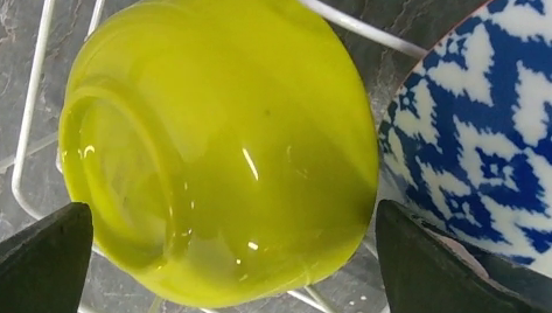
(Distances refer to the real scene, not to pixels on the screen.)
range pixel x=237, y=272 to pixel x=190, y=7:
0.072 m
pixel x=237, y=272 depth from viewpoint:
0.136 m
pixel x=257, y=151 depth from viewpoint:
0.125 m
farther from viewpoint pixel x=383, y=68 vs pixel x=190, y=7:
pixel x=383, y=68
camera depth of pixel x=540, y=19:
0.100 m
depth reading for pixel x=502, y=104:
0.104 m
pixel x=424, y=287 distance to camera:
0.112 m
